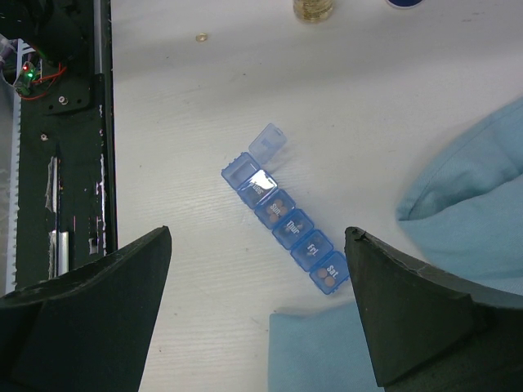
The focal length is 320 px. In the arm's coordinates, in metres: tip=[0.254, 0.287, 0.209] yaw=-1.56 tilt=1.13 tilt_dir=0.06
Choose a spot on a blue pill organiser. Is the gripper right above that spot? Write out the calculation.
Blue pill organiser: at (294, 231)
Where the gripper would land: (279, 255)
Offset right in the picture ≈ 0.017 m
Offset up in the picture ≈ 0.023 m
Picture right, in the arm's axes = (cos(yaw), sin(yaw)) = (cos(-1.56), sin(-1.56)) = (0.011, -1.000)
Picture up, in the arm's axes = (-sin(yaw), cos(yaw)) = (1.000, 0.011)
Move = offset right × picture right + offset up × picture up = 0.017 × (0.011, -1.000) + 0.023 × (1.000, 0.011) = (0.023, -0.017) m
Goal = tip + move = (0.254, 0.287) + (0.023, -0.017) = (0.277, 0.270) m
Distance to move = √(0.023² + (-0.017)²) = 0.029 m
Lined up (within 0.02 m)? 0.029 ≥ 0.02, so no
